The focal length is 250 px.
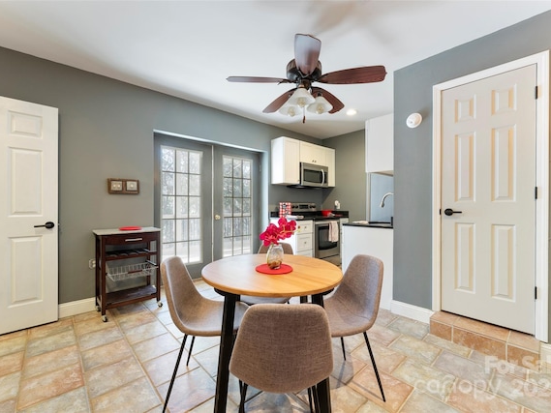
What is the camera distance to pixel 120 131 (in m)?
2.84

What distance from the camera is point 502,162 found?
1997mm

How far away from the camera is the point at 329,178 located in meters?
5.07

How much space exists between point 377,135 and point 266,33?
1687 millimetres

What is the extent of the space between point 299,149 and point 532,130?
3.01 metres

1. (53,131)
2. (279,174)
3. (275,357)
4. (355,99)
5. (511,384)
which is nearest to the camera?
(275,357)

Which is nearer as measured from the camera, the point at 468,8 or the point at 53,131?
the point at 468,8

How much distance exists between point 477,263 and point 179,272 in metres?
2.39

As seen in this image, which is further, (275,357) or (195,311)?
(195,311)

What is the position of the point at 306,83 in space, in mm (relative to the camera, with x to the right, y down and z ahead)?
(226, -898, 1827)

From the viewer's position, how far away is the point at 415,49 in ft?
7.40

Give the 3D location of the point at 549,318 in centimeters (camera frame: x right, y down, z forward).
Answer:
(196, 80, 179)

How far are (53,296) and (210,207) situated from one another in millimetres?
2008

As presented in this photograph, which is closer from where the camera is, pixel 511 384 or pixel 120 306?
pixel 511 384

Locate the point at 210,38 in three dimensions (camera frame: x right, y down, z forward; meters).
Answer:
(-0.55, -1.42, 2.10)

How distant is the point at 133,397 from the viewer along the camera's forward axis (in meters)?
1.48

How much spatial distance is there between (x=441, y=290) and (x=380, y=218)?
1.99m

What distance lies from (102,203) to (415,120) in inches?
132

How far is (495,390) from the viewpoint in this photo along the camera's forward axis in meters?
1.53

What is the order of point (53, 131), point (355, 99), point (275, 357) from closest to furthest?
point (275, 357), point (53, 131), point (355, 99)

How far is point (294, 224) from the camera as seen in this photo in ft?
5.30

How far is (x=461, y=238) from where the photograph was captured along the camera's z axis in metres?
2.20

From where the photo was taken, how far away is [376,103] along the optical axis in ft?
11.2
